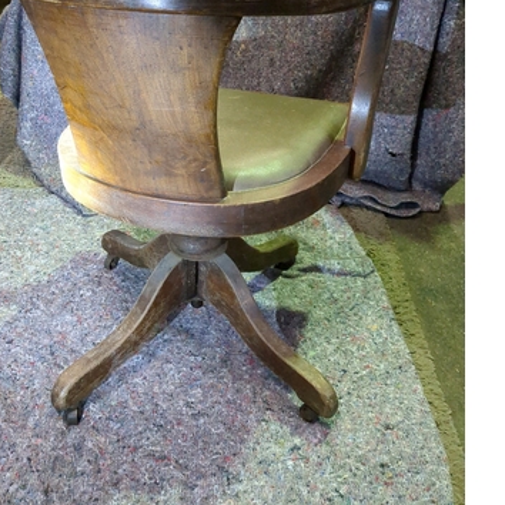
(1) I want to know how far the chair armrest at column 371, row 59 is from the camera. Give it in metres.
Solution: 1.3 meters
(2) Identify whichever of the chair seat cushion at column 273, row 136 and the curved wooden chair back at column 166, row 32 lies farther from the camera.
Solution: the chair seat cushion
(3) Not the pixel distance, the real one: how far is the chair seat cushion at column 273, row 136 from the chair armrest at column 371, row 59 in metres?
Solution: 0.2 meters
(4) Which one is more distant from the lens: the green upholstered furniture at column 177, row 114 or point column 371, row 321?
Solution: point column 371, row 321
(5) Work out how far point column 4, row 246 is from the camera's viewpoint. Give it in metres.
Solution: 1.9 meters
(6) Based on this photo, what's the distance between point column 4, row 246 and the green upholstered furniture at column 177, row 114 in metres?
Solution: 0.9 meters
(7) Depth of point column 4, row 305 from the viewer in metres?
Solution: 1.7 meters
